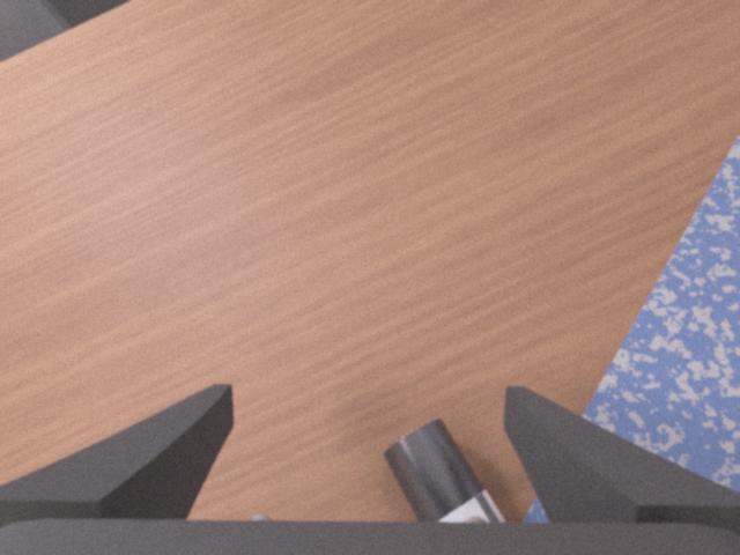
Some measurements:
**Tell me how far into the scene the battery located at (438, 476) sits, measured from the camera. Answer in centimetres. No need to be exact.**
Approx. 14 centimetres.

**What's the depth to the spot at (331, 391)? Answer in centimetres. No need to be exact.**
Approx. 19 centimetres.

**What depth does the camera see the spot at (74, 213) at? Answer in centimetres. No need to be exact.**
Approx. 27 centimetres.

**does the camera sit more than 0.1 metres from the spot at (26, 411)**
Yes.

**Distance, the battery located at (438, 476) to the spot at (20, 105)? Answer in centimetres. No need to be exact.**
Approx. 41 centimetres.

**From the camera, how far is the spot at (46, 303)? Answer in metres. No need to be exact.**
Approx. 0.24 metres.

